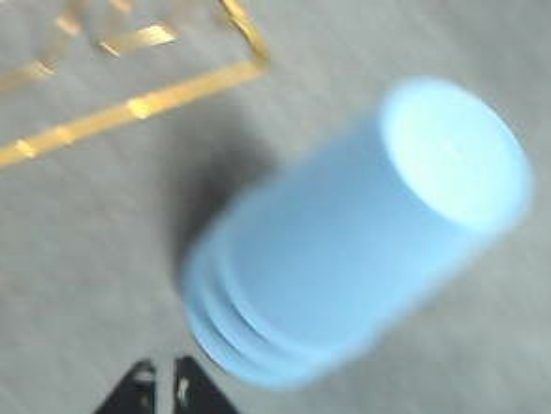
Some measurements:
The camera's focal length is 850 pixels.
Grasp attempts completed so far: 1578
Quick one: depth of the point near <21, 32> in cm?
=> 43.1 centimeters
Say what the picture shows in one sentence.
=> The picture shows a blue cup-like object on a grey surface near a shiny gold-coloured frame, seen from just above a dark gripper.
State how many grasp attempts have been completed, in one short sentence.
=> 1578 grasp attempts have been completed.
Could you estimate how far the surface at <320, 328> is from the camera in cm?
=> 34.7 centimeters
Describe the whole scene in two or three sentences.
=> A light blue, cup-shaped object lies tilted on a plain grey surface, with ridges around one end and a smooth, flat face at the other. Part of a shiny gold-coloured frame or rack shows in the upper left, and the dark tips of a gripper poke in at the bottom. The picture is somewhat blurry.
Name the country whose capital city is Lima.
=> Peru
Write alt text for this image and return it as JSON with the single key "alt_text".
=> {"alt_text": "Blurry view of a light blue cup-shaped object on a grey surface, with a gold-coloured frame in the corner and dark gripper tips at the bottom edge."}
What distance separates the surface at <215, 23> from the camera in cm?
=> 49.4 centimeters
